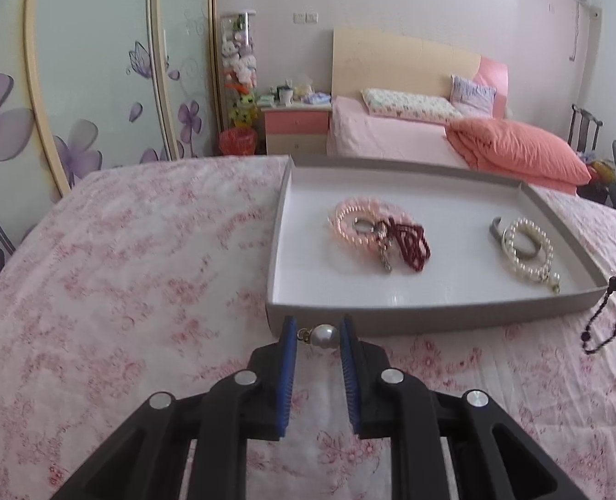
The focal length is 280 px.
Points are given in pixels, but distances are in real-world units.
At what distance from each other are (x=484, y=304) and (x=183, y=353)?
0.653 ft

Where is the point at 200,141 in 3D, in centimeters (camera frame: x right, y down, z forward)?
(-73.9, -74.5, 174.0)

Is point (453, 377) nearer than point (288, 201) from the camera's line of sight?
Yes

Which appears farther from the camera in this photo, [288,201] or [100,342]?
[288,201]

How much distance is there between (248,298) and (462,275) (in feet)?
0.585

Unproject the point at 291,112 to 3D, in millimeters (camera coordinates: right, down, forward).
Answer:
(-117, -913, 1719)

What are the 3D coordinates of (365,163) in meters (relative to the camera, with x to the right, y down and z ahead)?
(0.067, -0.100, 0.311)

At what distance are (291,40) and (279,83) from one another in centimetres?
36.3

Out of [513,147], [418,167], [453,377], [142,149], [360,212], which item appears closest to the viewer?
[453,377]

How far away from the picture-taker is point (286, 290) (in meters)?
0.206

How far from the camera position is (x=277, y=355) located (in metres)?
0.087

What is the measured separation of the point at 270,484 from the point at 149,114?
147.1cm

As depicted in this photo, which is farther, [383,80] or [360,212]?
[383,80]

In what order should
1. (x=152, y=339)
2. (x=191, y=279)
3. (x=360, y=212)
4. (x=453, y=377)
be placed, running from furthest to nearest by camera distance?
1. (x=360, y=212)
2. (x=191, y=279)
3. (x=152, y=339)
4. (x=453, y=377)

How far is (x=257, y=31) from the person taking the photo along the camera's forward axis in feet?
5.208

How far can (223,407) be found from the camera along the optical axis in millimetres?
61

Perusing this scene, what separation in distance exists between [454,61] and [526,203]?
6.813ft

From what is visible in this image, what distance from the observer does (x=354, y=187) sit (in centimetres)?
31.4

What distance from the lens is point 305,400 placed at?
0.478ft

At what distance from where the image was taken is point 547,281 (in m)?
0.204

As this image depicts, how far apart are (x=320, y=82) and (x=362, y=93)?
0.339 metres

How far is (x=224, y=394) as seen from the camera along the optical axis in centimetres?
6.6

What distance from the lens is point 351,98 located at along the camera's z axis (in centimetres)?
185.4
